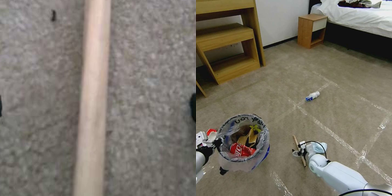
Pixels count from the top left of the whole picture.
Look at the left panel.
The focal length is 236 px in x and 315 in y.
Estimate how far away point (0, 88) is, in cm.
13.0
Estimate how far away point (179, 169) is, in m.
0.114
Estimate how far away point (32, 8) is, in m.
0.142
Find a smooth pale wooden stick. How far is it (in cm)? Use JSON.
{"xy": [92, 90], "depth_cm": 11.6}
